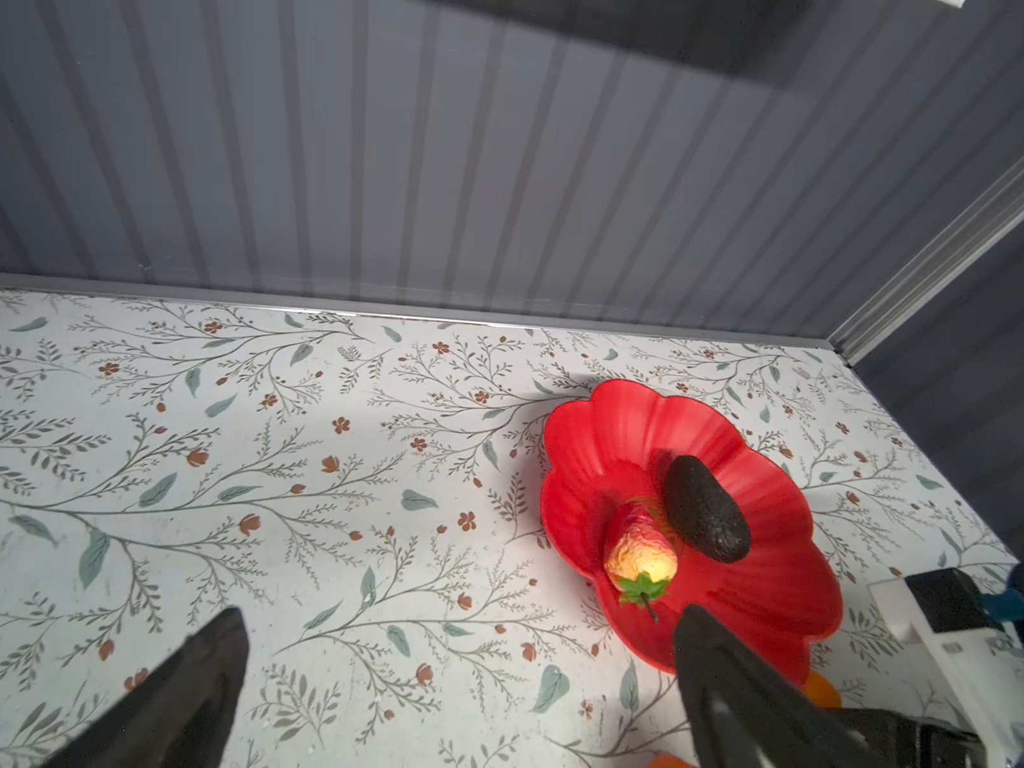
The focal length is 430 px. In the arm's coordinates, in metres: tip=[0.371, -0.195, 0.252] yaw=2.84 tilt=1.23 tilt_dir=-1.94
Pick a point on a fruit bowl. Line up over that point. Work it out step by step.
Fruit bowl: at (614, 438)
Where the gripper would land: (382, 754)
Offset right in the picture ≈ 0.206 m
Offset up in the picture ≈ 0.231 m
Picture right, in the arm's axes = (cos(yaw), sin(yaw)) = (cos(2.84), sin(2.84)) = (-0.955, 0.297)
Picture up, in the arm's axes = (-sin(yaw), cos(yaw)) = (-0.297, -0.955)
Move = offset right × picture right + offset up × picture up = 0.206 × (-0.955, 0.297) + 0.231 × (-0.297, -0.955) = (-0.265, -0.159) m
Goal = tip + move = (0.371, -0.195) + (-0.265, -0.159) = (0.106, -0.354) m
Length of the move = √((-0.265)² + (-0.159)²) = 0.309 m
Lined up before moving (within 0.02 m)? 0.309 ≥ 0.02, so no
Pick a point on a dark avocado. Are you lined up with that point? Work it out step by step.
Dark avocado: at (699, 507)
Where the gripper would land: (382, 754)
Offset right in the picture ≈ 0.248 m
Offset up in the picture ≈ 0.151 m
Picture right, in the arm's axes = (cos(yaw), sin(yaw)) = (cos(2.84), sin(2.84)) = (-0.955, 0.297)
Picture up, in the arm's axes = (-sin(yaw), cos(yaw)) = (-0.297, -0.955)
Move = offset right × picture right + offset up × picture up = 0.248 × (-0.955, 0.297) + 0.151 × (-0.297, -0.955) = (-0.282, -0.071) m
Goal = tip + move = (0.371, -0.195) + (-0.282, -0.071) = (0.089, -0.266) m
Length of the move = √((-0.282)² + (-0.071)²) = 0.291 m
Lined up (within 0.02 m)? 0.291 ≥ 0.02, so no
